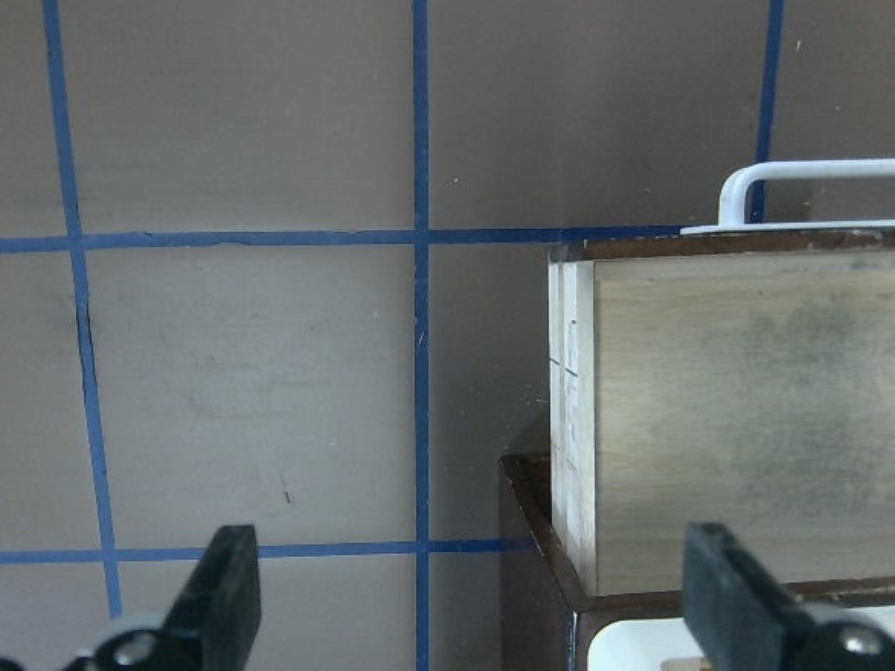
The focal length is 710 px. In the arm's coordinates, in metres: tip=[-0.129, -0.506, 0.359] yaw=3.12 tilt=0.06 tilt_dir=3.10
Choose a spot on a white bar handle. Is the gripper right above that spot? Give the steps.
White bar handle: at (825, 168)
Spot straight below the gripper: (417, 309)
Gap right in the picture: about 0.199 m
Gap up in the picture: about 0.087 m
Picture right, in the arm's axes = (cos(yaw), sin(yaw)) = (cos(3.12), sin(3.12)) = (-1.000, 0.022)
Picture up, in the arm's axes = (-sin(yaw), cos(yaw)) = (-0.022, -1.000)
Move = gap right * picture right + gap up * picture up = 0.199 * (-1.000, 0.022) + 0.087 * (-0.022, -1.000) = (-0.201, -0.083) m
New position = tip + move = (-0.129, -0.506) + (-0.201, -0.083) = (-0.330, -0.589) m
Length of the move = sqrt((-0.201)^2 + (-0.083)^2) = 0.217 m
Lined up (within 0.02 m)? 0.217 >= 0.02, so no
